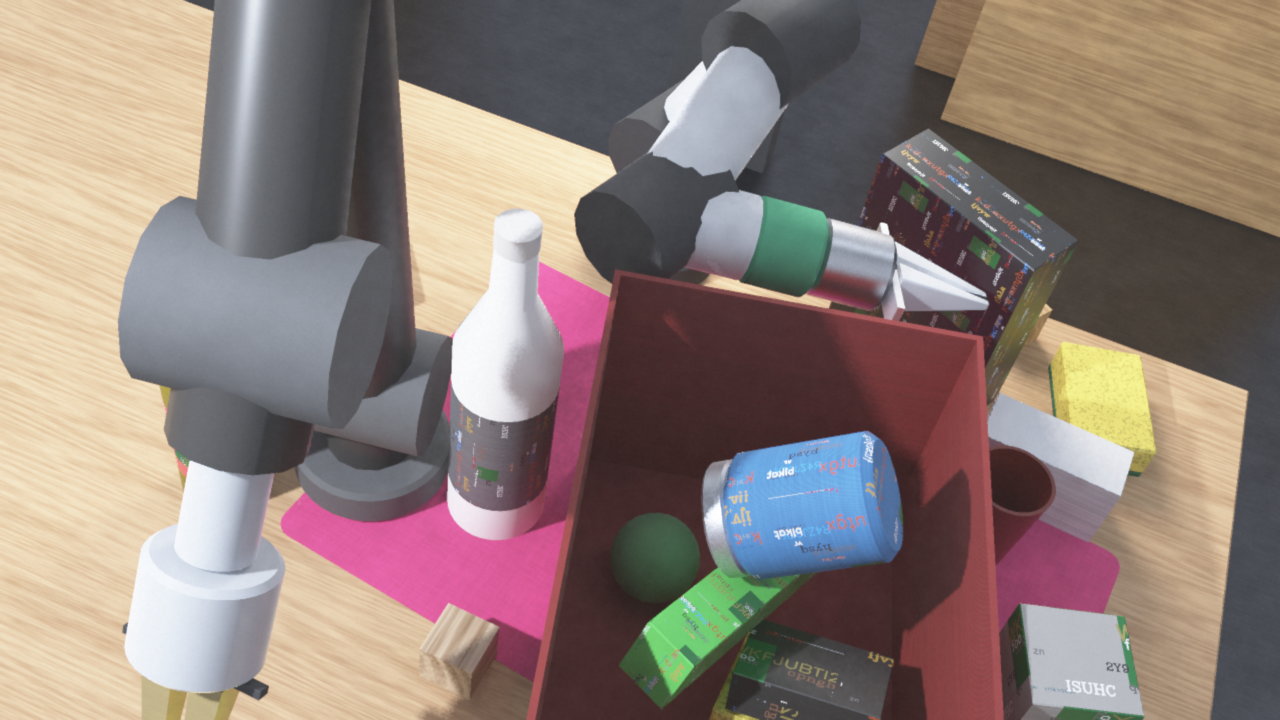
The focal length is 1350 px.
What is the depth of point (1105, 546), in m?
1.11
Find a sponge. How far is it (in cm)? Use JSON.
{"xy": [1104, 398], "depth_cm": 116.7}
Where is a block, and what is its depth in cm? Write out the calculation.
Position in the image: (458, 651)
Edges: (441, 685), (475, 616)
Apparent size = √((475 - 441)² + (685 - 616)²) = 77 px
True size ≈ 5.4 cm
Distance from the camera = focal length · true size / apparent size = 1350 · 5.4 / 77 = 94.7 cm
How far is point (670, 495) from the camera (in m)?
1.08
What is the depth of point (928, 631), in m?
0.92
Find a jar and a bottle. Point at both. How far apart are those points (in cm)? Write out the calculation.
Jar: pixel (803, 508), depth ≈ 80.0 cm
Bottle: pixel (504, 391), depth ≈ 90.0 cm
Difference across the image ≈ 19.9 cm
Depth difference = 90.0 - 80.0 = 10.0 cm
Total distance = √(difference across the image² + depth difference²) = √(19.9² + 10.0²) = 22.3 cm
